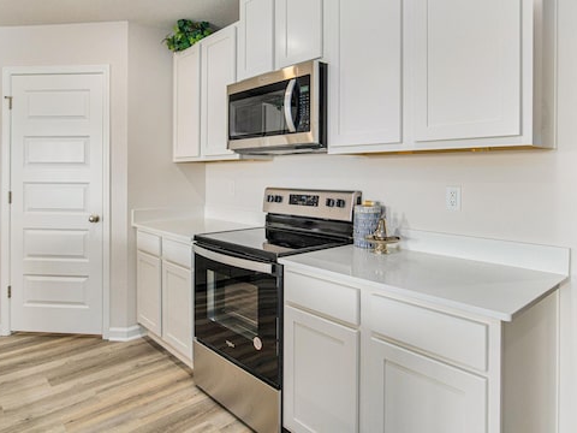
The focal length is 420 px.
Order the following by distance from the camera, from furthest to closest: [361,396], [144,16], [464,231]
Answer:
1. [144,16]
2. [464,231]
3. [361,396]

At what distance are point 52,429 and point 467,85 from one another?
7.84 feet

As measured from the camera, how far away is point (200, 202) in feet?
11.5

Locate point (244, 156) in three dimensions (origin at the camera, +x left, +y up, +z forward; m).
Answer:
(0.29, 0.38, 2.74)

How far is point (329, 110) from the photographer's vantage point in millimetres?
2048

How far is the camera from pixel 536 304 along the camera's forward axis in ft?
4.77

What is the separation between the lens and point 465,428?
1.28 m

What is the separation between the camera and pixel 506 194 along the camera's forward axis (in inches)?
68.9

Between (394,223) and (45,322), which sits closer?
(394,223)

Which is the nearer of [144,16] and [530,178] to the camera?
[530,178]

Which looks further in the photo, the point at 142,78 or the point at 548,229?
the point at 142,78

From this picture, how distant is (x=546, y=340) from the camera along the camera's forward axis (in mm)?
1563

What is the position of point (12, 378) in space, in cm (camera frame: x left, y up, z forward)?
(169, -99, 253)

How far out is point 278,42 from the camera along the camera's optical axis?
2292 mm

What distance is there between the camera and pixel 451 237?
190cm

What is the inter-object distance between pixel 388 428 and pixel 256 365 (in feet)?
2.35

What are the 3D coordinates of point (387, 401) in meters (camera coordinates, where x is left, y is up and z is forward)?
(-0.34, -0.64, 1.48)

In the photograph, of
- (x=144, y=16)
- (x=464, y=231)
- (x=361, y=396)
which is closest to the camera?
(x=361, y=396)

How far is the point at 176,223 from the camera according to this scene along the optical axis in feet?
10.3

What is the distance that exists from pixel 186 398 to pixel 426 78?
2.02 m

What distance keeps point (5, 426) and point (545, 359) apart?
2426 millimetres

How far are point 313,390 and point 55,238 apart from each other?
7.93 feet

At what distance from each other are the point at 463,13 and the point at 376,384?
4.44 feet
